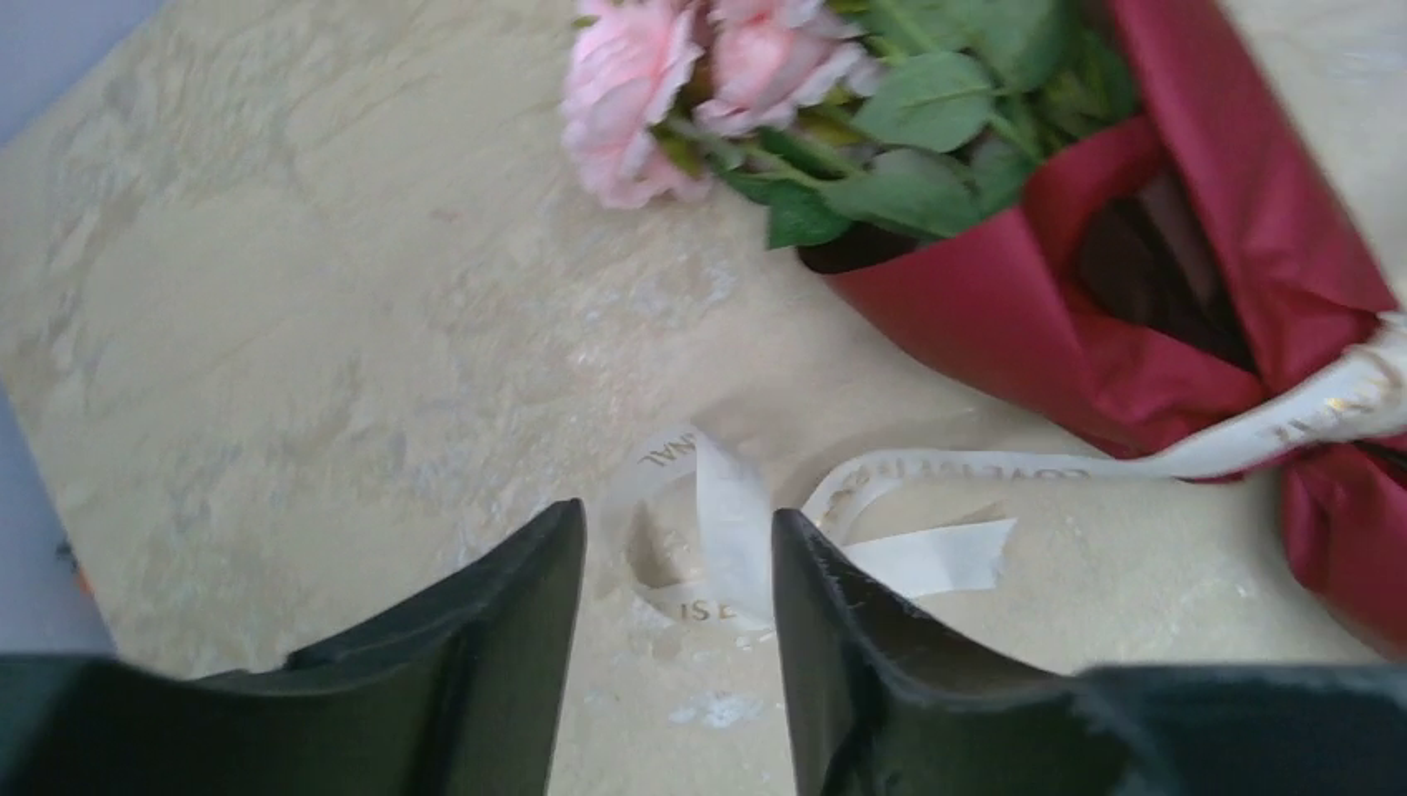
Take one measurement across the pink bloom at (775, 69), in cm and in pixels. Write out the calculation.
Physical span ≈ 5.1 cm
Edges: (714, 82), (865, 52)
Span in pixels = √((865 - 714)² + (82 - 52)²) = 154 px
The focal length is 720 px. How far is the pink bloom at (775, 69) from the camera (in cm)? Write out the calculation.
Depth = focal length × physical span / span in pixels = 720 × 5.1 / 154 = 23.8 cm
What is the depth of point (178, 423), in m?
0.370
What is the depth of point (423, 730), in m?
0.064
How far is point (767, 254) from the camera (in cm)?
29.7
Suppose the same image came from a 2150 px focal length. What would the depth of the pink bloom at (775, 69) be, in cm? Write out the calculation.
Depth = focal length × physical span / span in pixels = 2150 × 5.1 / 154 = 71.2 cm
